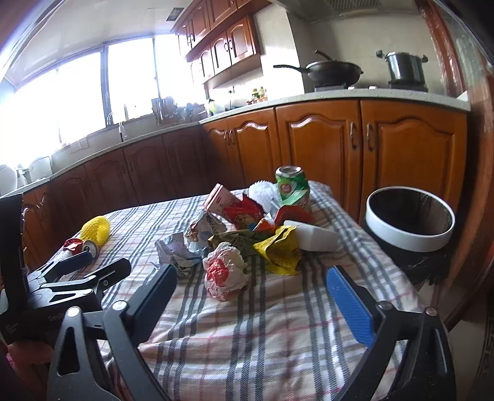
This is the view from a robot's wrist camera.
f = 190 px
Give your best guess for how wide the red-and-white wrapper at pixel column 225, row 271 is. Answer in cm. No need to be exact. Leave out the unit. 6
